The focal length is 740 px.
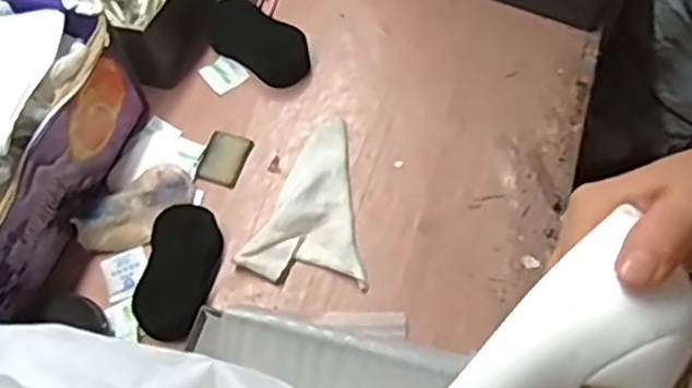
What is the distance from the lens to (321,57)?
2.783 feet

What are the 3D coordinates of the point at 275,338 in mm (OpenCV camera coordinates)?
(-58, 118, 603)

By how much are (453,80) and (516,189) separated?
0.504 feet

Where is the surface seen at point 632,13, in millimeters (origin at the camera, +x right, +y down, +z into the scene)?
(430, -271, 1107)

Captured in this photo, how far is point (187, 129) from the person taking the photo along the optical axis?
805mm

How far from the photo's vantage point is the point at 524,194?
29.09 inches

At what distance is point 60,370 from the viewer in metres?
0.399

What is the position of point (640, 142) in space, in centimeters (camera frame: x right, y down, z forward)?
(42.6, -7.5, 106.7)

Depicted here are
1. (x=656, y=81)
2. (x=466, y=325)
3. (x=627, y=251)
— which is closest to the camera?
(x=627, y=251)

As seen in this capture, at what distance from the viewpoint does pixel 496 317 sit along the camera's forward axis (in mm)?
675

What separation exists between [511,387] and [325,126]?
1.708 feet

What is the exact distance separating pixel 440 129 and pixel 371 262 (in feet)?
0.552

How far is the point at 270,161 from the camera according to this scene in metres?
0.784

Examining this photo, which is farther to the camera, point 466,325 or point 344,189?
point 344,189

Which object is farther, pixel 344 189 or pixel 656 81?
pixel 656 81

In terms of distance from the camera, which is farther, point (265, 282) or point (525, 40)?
point (525, 40)

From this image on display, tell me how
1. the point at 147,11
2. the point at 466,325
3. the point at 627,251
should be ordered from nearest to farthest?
the point at 627,251 → the point at 466,325 → the point at 147,11

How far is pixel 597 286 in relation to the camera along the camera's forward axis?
0.994ft

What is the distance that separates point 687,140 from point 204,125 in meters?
0.675

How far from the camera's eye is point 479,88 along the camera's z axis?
0.803m

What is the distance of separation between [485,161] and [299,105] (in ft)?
0.706

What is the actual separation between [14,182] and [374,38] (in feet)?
1.399

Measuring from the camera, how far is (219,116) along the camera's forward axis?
32.09 inches
